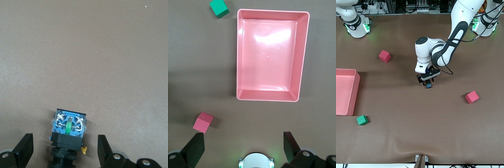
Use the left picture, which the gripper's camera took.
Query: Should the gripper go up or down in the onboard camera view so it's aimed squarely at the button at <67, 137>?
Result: up
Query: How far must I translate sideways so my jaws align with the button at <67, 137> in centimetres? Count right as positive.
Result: 0.4
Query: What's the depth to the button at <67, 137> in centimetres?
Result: 14.5
